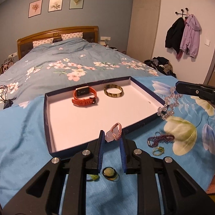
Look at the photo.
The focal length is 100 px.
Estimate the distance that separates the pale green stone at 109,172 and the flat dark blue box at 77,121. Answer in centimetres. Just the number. 13.3
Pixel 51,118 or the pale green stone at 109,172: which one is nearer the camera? pale green stone at 109,172
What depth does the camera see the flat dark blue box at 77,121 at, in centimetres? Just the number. 22.3
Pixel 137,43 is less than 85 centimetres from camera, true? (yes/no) no
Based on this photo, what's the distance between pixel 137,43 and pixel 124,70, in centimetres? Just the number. 189.4
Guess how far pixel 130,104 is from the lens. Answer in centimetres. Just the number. 28.2
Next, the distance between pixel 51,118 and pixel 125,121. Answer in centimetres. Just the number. 18.1
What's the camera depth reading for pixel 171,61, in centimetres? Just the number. 141.0
